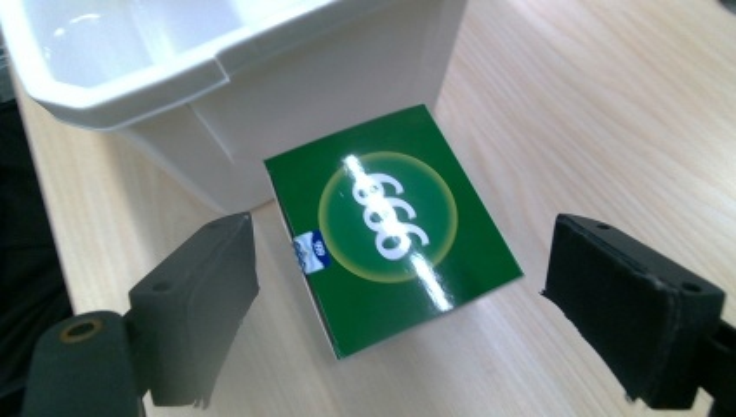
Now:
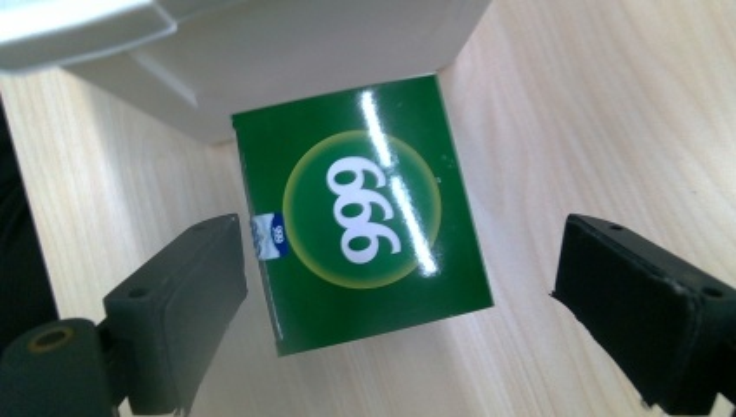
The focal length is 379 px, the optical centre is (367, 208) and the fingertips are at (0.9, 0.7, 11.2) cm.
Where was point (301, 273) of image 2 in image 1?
[344, 277]
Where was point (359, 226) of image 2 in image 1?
[389, 228]
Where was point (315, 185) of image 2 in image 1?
[344, 201]
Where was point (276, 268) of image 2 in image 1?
[322, 278]
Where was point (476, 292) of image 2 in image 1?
[505, 269]
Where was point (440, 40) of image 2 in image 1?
[421, 88]
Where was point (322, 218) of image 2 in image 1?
[354, 226]
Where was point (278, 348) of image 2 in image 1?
[335, 351]
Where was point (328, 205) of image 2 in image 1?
[359, 215]
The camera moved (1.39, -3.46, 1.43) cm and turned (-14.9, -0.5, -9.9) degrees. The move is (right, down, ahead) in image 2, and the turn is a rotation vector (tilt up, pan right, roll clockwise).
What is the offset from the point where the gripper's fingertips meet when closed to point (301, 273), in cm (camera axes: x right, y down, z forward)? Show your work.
In image 1: (344, 277)
Lens distortion: small
Without the rotation = (344, 277) rotated by (14.9, 0.5, 9.9) degrees = (345, 173)
Shift in y = 173 − 273 = -100 px
Pixels from centre = 173 − 208 = -35 px
Depth = (focal length × move down − pixels from centre × move ahead) / shift = (379 × (-3.46) − (-35) × 1.43) / (-100) = (-1311.34 − (-50.05)) / (-100) = -1261.29 / (-100) = 12.6 cm
Right of the camera = (x − centre x) × depth / focal length = (301 − 367) × 12.6 / 379 = -2.2 cm
Down from the camera = (y − centre y) × depth / focal length = (273 − 208) × 12.6 / 379 = 2.2 cm
From the fingertips = (right, down, depth) − fingertips = (-2.2, 2.2, 12.6) − (0.9, 0.7, 11.2) = (-3.1, 1.5, 1.4) cm
Would closing now pinch that exact spot? no
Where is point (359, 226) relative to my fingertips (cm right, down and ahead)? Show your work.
In image 1: (389, 228)
Lens distortion: small
Without the rotation = (389, 228) rotated by (14.9, 0.5, 9.9) degrees = (398, 133)
Shift in y = 133 − 226 = -93 px
Pixels from centre = 133 − 208 = -75 px
Depth = (focal length × move down − pixels from centre × move ahead) / shift = (379 × (-3.46) − (-75) × 1.43) / (-93) = (-1311.34 − (-107.25)) / (-93) = -1204.09 / (-93) = 12.9 cm
Right of the camera = (x − centre x) × depth / focal length = (359 − 367) × 12.9 / 379 = -0.3 cm
Down from the camera = (y − centre y) × depth / focal length = (226 − 208) × 12.9 / 379 = 0.6 cm
From the fingertips = (right, down, depth) − fingertips = (-0.3, 0.6, 12.9) − (0.9, 0.7, 11.2) = (-1.2, -0.1, 1.7) cm
Would closing now pinch that exact spot? no
